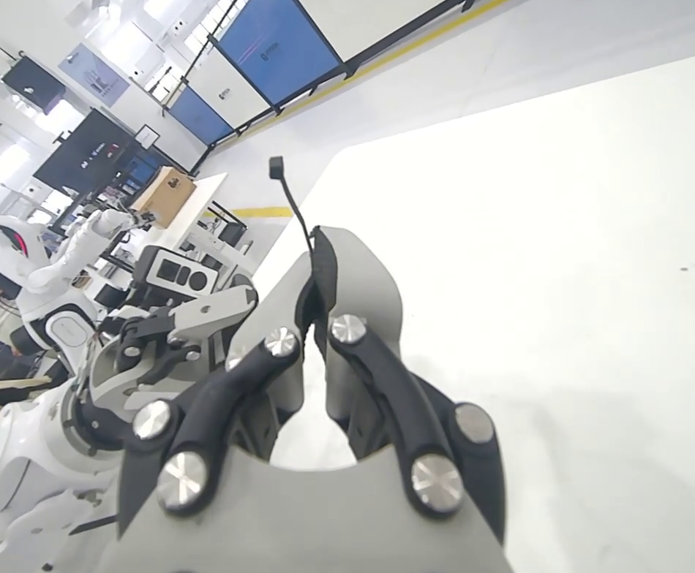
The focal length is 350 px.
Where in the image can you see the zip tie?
(292,198)

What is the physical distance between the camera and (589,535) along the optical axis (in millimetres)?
213

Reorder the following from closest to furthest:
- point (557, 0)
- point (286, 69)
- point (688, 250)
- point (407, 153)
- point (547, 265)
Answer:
point (688, 250) → point (547, 265) → point (407, 153) → point (557, 0) → point (286, 69)

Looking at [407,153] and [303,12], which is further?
[303,12]

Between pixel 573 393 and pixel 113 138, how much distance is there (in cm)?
488.6

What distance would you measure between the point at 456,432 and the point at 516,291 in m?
0.266

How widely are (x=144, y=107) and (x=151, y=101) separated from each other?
0.128 m

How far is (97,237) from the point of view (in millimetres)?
1147

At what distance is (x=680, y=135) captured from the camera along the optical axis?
284 mm

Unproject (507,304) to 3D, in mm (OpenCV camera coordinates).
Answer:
(140, 13, 306)

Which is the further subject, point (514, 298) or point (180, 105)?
point (180, 105)

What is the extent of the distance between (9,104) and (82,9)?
5.625 feet

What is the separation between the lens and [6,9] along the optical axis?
3205 mm

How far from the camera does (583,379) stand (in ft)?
0.816

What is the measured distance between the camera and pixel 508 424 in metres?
0.262

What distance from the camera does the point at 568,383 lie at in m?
0.253

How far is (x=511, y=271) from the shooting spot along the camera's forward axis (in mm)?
318

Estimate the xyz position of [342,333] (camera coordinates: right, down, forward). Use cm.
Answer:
(-0.1, 1.2, 8.9)
